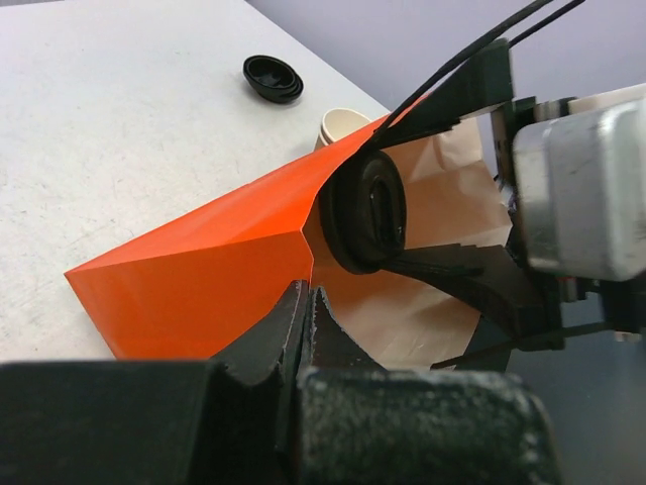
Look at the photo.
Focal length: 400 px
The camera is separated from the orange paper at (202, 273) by 19cm.
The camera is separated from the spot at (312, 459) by 3cm.
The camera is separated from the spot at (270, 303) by 17cm.
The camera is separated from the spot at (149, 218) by 45cm.
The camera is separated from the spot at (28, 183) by 41cm.
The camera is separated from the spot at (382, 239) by 25cm.
